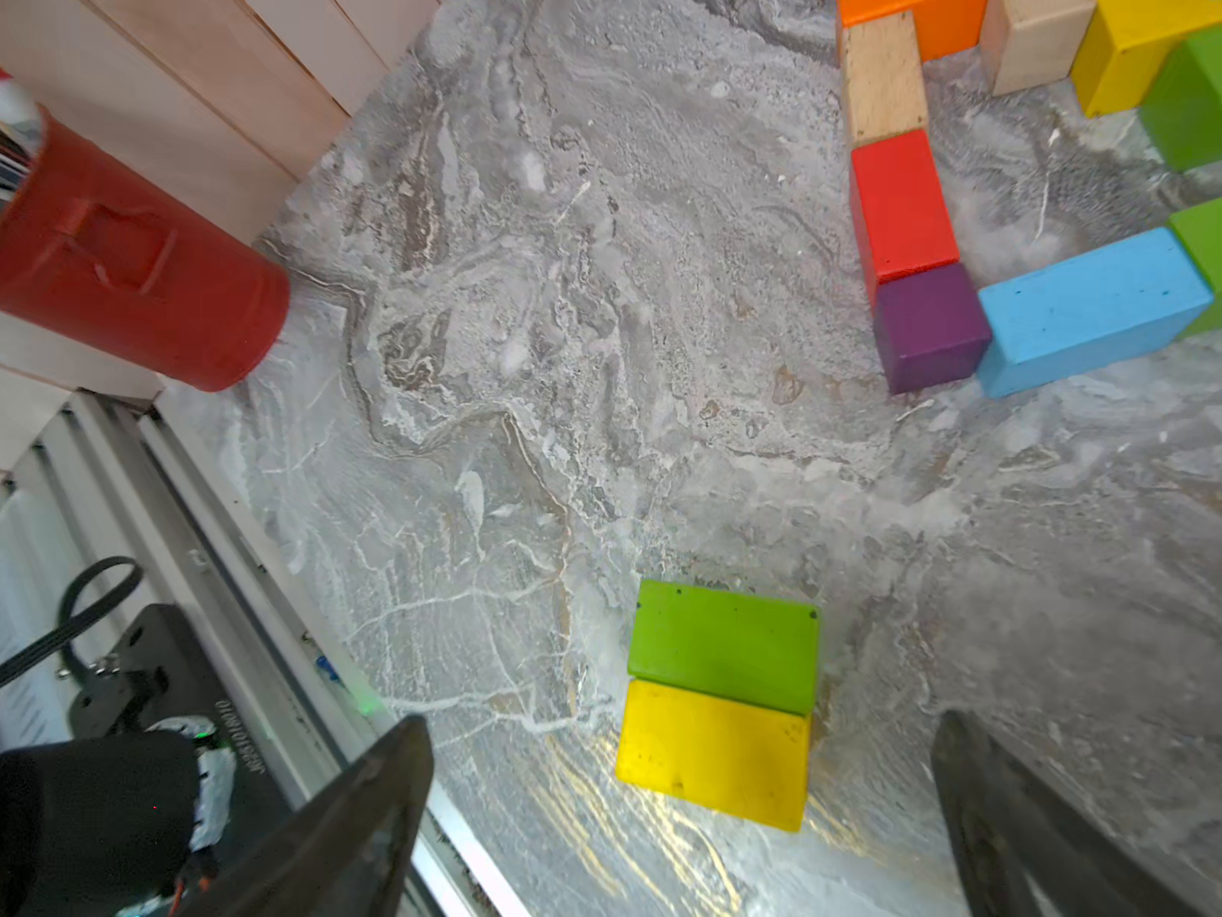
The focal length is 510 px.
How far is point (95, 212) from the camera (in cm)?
23.9
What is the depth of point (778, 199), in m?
0.241
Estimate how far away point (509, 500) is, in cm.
23.5
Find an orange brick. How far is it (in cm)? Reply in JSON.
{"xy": [947, 36], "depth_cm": 22.9}
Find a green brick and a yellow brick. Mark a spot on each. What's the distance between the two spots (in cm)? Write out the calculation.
Green brick: pixel (712, 641), depth: about 16.4 cm
Yellow brick: pixel (718, 753), depth: about 15.4 cm
Difference in the image plane: about 2.8 cm
Depth difference = 16.4 - 15.4 = 1.0 cm
Total distance = sqrt(difference in the image plane^2 + depth difference^2) = sqrt(2.8^2 + 1.0^2) = 3.0 cm
